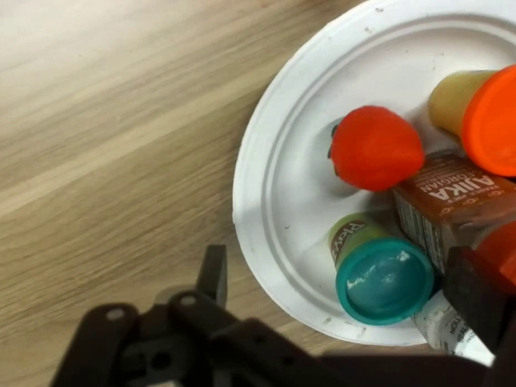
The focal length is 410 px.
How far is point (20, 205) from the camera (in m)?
0.240
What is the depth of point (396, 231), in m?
0.255
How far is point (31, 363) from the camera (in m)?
0.284
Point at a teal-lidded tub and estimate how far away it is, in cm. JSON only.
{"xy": [384, 282], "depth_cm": 20.9}
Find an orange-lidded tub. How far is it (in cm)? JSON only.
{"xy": [515, 117], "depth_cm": 18.7}
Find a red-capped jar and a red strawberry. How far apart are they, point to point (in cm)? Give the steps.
Red-capped jar: pixel (465, 195), depth ~ 18.7 cm
Red strawberry: pixel (375, 148), depth ~ 18.2 cm
Gap in the image plane ~ 4.7 cm
Depth gap = 18.7 - 18.2 = 0.5 cm
Distance = sqrt(gap in the image plane**2 + depth gap**2) = sqrt(4.7**2 + 0.5**2) = 4.7 cm
